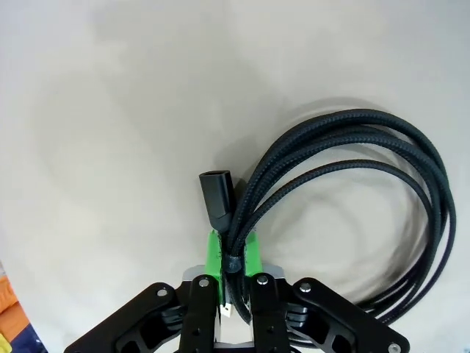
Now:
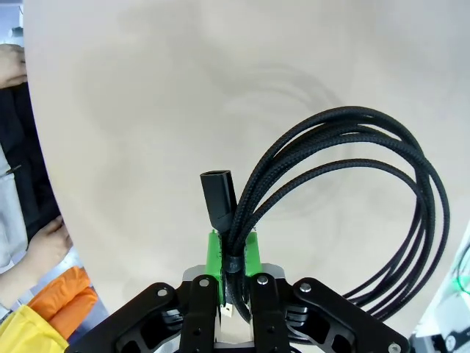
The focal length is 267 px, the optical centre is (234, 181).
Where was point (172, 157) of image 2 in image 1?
[130, 211]
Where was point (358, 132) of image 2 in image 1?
on the gripper
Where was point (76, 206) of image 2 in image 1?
[6, 235]
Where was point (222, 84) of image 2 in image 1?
[236, 106]
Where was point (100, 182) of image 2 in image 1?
[31, 217]
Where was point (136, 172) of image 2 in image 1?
[76, 218]
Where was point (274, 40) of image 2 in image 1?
[342, 49]
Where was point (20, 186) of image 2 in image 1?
out of view
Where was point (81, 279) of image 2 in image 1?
hidden
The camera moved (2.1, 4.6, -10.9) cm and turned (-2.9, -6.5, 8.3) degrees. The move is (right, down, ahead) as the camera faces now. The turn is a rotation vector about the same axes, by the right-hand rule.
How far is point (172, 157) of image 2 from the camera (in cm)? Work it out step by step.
Match in image 1: (130, 211)
Lens distortion: too large to triangulate
Depth ≈ 28.7 cm
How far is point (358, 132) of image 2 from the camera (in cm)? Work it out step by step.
Match in image 1: it moves with the camera, so can't triangulate
Depth ≈ 12.2 cm
